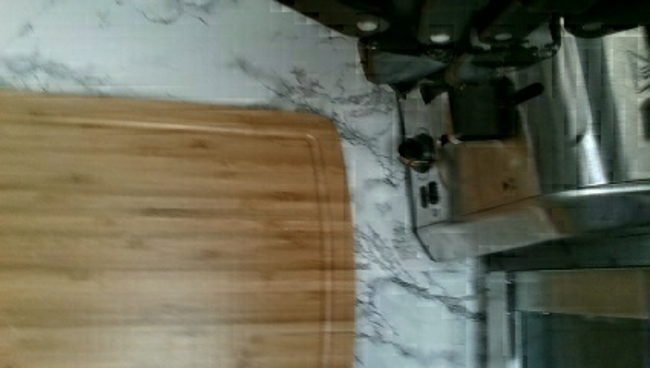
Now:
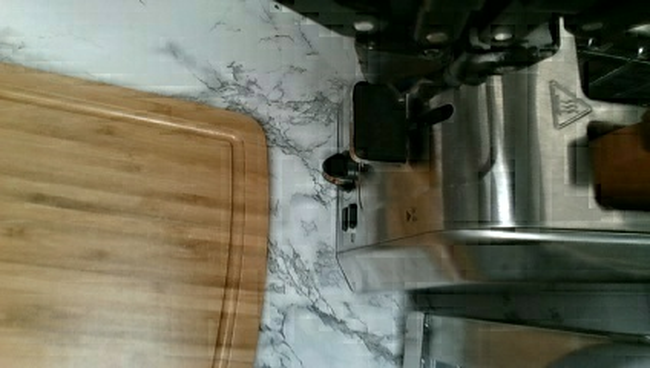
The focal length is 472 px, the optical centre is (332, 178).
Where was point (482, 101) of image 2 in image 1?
[566, 77]
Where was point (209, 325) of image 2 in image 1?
[312, 304]
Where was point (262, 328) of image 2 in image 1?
[356, 302]
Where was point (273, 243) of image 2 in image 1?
[354, 226]
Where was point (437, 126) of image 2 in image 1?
[523, 103]
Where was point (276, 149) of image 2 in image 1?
[345, 142]
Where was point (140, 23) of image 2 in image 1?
[207, 41]
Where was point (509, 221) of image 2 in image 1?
[602, 179]
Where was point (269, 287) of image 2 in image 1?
[356, 266]
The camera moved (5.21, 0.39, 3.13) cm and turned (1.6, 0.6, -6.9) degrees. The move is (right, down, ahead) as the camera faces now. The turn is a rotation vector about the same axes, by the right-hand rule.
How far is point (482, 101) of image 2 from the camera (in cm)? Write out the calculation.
In image 1: (566, 77)
Lens distortion: small
Without the rotation = (566, 77) rotated by (-1.6, -0.6, 6.9) degrees = (568, 119)
Shift in x = 568 - 482 = 86 px
Pixels from centre = 568 - 332 = 236 px
Depth = (focal length * move right - pixels from centre * move ahead) / shift = (472 * 5.21 - 236 * 3.13) / 86 = (2459.12 - 738.68) / 86 = 1720.44 / 86 = 20.0 cm
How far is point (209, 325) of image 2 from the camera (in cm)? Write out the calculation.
In image 1: (312, 304)
Lens distortion: small
Without the rotation = (312, 304) rotated by (-1.6, -0.6, 6.9) degrees = (291, 315)
Shift in x = 291 - 209 = 82 px
Pixels from centre = 291 - 332 = -41 px
Depth = (focal length * move right - pixels from centre * move ahead) / shift = (472 * 5.21 - (-41) * 3.13) / 82 = (2459.12 - (-128.33)) / 82 = 2587.45 / 82 = 31.6 cm
